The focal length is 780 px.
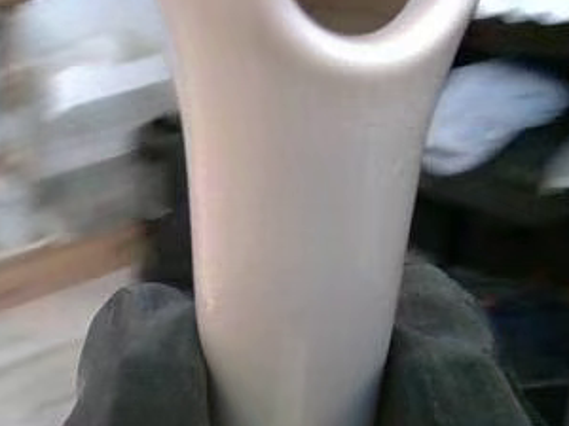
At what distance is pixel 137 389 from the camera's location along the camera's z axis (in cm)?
7.2

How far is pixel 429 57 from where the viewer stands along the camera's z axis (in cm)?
6.6

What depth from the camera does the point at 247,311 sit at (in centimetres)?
7.4

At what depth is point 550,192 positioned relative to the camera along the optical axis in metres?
1.036

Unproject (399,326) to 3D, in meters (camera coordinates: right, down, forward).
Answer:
(0.013, 0.013, 0.086)

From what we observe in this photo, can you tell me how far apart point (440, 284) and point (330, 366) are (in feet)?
0.115

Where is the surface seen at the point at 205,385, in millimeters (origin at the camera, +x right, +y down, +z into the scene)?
(-8, 18, 80)

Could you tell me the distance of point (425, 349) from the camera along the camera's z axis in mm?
78

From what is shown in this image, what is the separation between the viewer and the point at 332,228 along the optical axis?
6.9cm

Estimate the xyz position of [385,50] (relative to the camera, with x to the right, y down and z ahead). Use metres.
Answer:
(0.008, -0.013, 0.064)

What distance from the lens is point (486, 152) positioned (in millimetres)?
1155

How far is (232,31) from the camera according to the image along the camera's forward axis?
2.43 inches

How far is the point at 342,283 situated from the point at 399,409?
0.015 metres

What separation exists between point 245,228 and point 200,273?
1.0 centimetres

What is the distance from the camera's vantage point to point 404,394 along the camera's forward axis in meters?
0.075

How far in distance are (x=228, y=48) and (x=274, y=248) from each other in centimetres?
1.8
